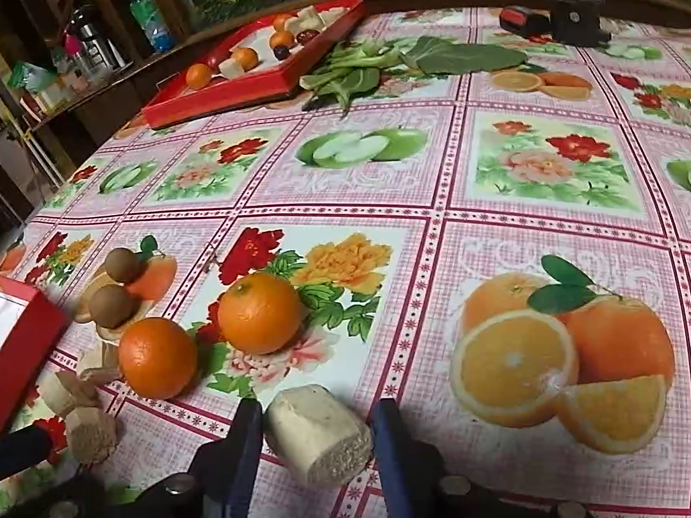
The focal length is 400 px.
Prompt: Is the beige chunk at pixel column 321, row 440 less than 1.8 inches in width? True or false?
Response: true

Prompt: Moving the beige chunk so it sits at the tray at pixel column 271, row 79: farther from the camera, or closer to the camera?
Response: farther

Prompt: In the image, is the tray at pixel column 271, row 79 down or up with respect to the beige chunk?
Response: up

